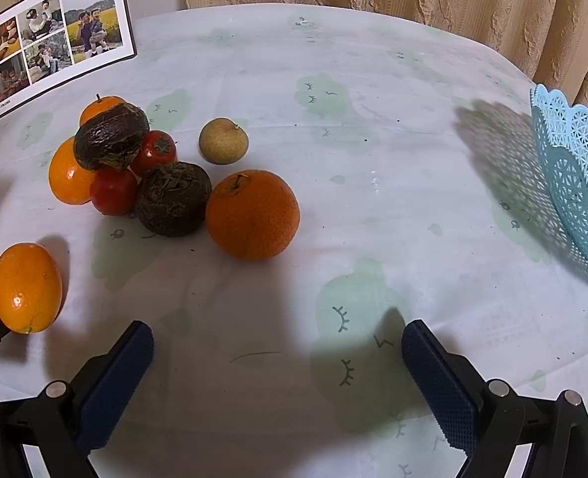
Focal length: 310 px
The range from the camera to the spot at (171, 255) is 13.3 cm.
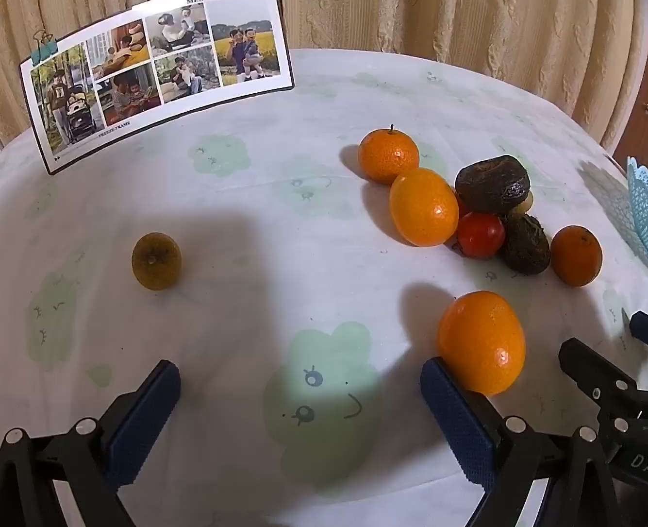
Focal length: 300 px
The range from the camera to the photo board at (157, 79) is 22.8 cm.
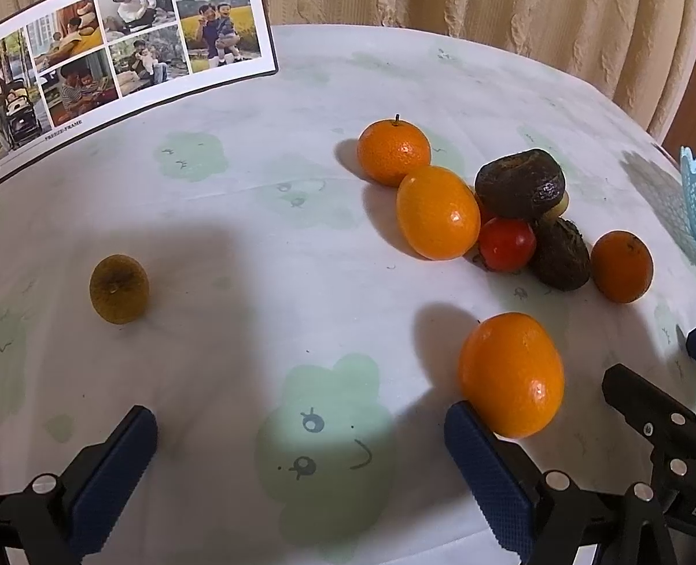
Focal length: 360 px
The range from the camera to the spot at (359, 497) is 9.6 cm.
